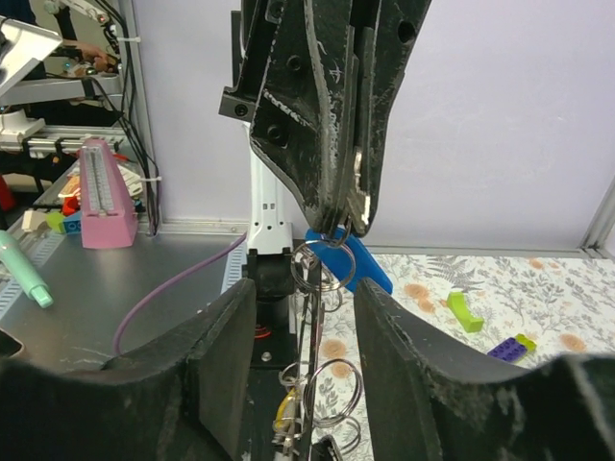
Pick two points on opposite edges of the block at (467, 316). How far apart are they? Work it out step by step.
Real size ≈ 8.0 cm
Edge pixels: (450, 293), (478, 330)
Size in the image = √((478 - 450)² + (330 - 293)²) = 46 px
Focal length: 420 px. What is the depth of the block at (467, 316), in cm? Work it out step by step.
Depth = focal length × real size / size in the image = 420 × 8.0 / 46 = 73.0 cm
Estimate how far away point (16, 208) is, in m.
2.21
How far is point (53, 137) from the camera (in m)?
1.24
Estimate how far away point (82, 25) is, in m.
1.59
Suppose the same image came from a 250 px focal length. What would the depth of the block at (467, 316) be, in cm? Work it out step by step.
Depth = focal length × real size / size in the image = 250 × 8.0 / 46 = 43.5 cm
